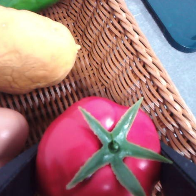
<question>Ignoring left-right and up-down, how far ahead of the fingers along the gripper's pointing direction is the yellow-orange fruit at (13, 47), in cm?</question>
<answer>2.8cm</answer>
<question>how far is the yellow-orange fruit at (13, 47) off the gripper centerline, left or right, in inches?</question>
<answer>left: 2.3in</answer>
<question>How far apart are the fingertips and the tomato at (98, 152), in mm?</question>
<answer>36mm</answer>
